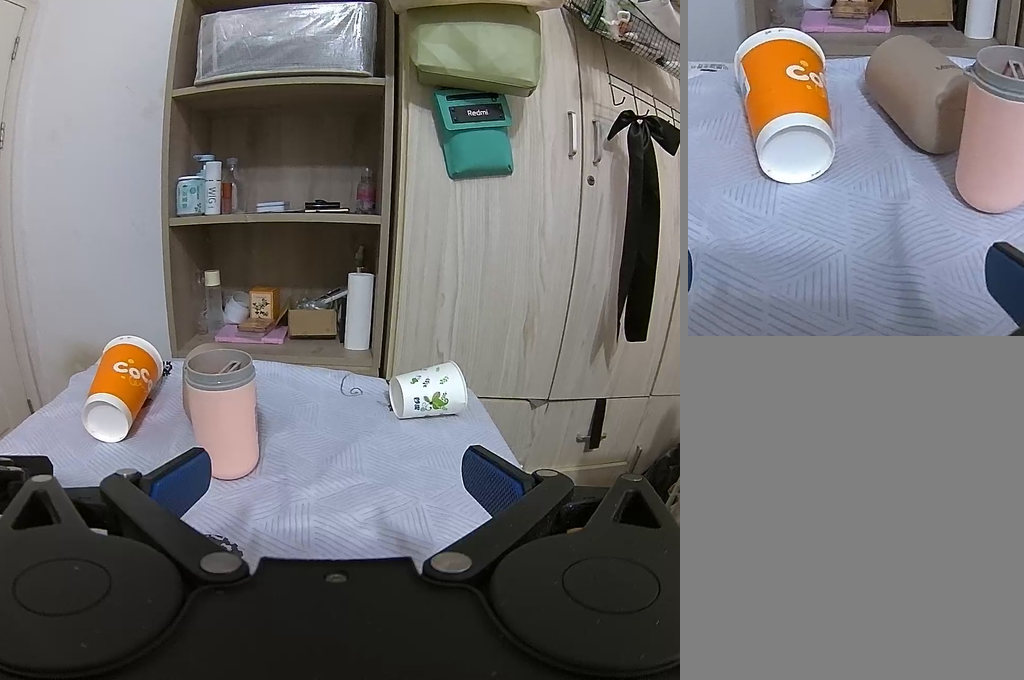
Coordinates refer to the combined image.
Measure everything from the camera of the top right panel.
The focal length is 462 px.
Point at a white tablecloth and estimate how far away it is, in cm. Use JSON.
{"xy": [859, 228], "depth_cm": 31.9}
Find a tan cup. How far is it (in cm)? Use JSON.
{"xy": [912, 101], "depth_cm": 36.9}
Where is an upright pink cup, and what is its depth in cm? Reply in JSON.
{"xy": [1004, 135], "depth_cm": 28.6}
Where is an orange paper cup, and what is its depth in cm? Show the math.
Pixel: (786, 104)
Endpoints: (744, 111), (828, 100)
Span in the image = √((828 - 744)² + (111 - 100)²) = 85 px
Physical span ≈ 6.9 cm
Depth = focal length × physical span / span in the image = 462 × 6.9 / 85 = 37.5 cm
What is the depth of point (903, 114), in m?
0.38
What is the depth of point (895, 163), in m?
0.38
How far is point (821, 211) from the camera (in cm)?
33.5
